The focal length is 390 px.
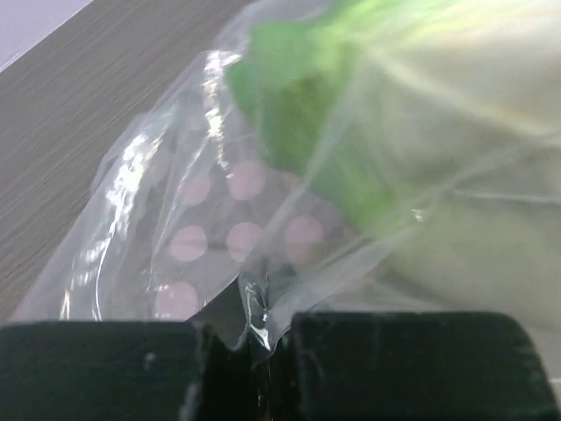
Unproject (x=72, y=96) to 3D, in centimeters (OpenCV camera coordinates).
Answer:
(-21.8, -11.9, 40.7)

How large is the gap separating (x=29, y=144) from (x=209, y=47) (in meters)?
0.207

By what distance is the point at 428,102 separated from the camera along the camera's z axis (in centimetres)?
25.9

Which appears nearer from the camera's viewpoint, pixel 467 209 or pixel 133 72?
pixel 467 209

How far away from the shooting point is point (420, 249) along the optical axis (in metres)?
0.230

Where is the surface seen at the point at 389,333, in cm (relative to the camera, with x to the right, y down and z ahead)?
(0.9, 1.1, 3.4)

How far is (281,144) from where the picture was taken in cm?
25.8

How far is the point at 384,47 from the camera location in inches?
10.91

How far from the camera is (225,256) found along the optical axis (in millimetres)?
236

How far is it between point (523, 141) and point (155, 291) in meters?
0.244

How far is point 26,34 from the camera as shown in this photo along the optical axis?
0.462 m

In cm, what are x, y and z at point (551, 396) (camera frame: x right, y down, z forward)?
(2.2, 1.5, 3.1)

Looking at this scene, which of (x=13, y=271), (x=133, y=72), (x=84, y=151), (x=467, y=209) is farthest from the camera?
(x=133, y=72)

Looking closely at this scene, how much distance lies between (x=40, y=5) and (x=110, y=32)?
0.315 feet

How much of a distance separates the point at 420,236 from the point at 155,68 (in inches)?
11.99

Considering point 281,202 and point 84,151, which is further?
point 84,151

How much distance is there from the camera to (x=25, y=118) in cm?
41.3

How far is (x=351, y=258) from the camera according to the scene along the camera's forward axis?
0.235m

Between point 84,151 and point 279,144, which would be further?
point 84,151

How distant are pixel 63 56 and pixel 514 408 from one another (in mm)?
531

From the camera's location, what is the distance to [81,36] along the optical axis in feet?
1.492

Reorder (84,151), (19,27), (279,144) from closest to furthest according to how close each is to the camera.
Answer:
(279,144)
(84,151)
(19,27)
